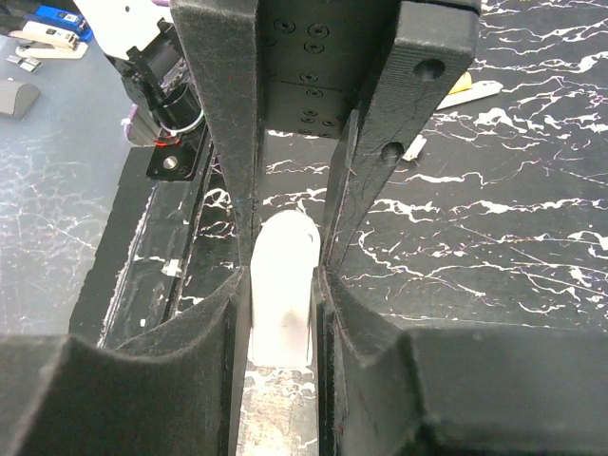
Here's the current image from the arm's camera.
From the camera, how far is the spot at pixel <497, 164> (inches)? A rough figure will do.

I'd say 17 inches.

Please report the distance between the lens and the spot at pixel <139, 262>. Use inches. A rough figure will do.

18 inches, roughly.

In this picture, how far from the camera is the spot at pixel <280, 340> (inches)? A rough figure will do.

I'd estimate 6 inches.

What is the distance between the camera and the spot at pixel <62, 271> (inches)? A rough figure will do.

Depth: 19 inches.

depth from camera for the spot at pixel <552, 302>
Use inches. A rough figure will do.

14 inches from the camera.

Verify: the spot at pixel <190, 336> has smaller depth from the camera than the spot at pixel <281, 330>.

Yes.

